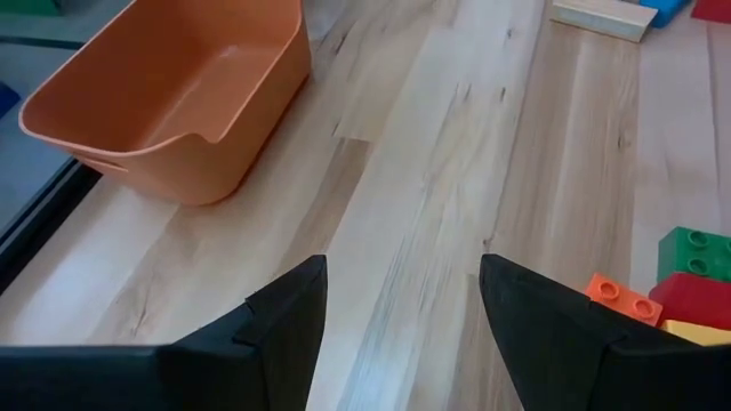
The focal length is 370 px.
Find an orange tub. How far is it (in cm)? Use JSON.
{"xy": [161, 106], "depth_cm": 33.9}
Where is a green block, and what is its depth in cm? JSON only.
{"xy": [693, 252], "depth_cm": 18.7}
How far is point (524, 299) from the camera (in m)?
0.081
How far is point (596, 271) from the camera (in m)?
0.209
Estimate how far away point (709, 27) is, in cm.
29.0
